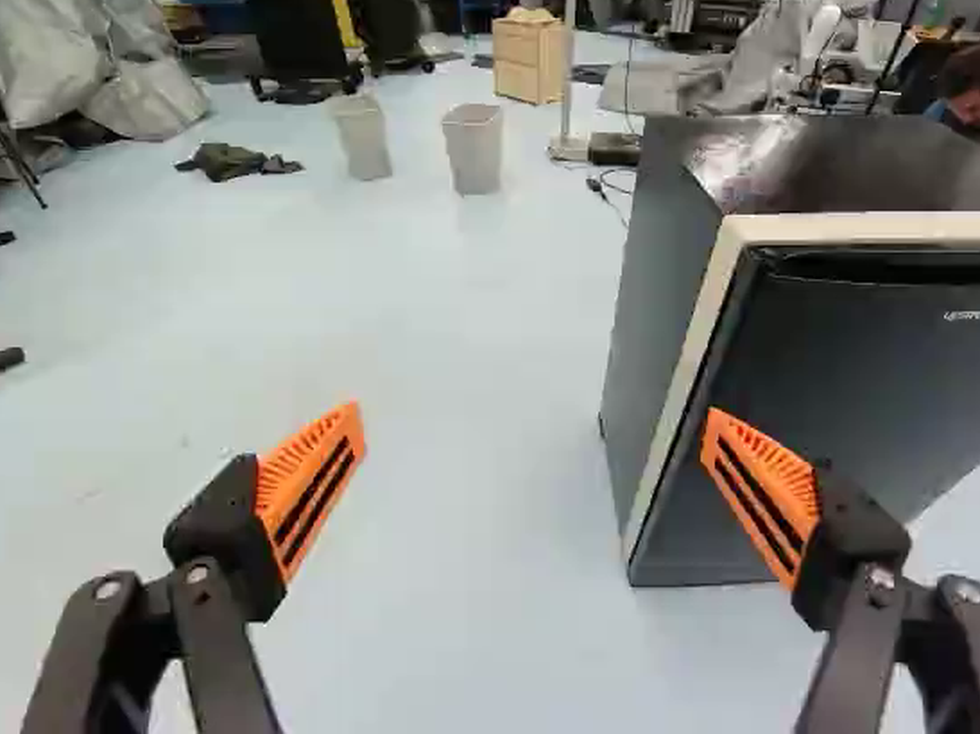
Ranking the dark cloth and the wooden cabinet by depth, the farther comes out as the wooden cabinet.
